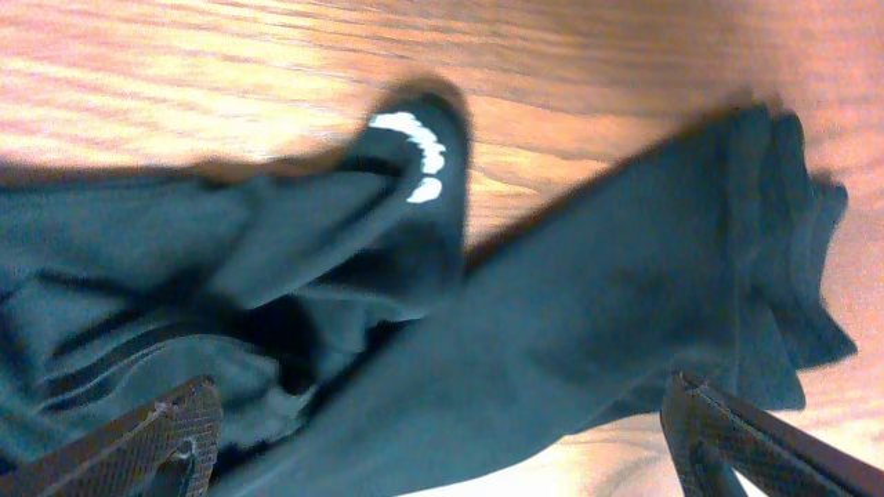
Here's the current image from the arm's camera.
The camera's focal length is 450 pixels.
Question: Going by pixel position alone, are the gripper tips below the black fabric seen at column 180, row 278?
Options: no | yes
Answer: yes

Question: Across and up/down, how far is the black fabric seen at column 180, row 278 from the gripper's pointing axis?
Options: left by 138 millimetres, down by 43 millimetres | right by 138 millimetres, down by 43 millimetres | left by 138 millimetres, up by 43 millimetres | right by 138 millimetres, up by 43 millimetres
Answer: left by 138 millimetres, down by 43 millimetres

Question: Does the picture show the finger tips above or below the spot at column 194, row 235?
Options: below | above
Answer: below

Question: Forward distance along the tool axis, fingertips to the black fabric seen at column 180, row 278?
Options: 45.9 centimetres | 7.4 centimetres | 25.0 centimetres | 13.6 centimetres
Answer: 13.6 centimetres

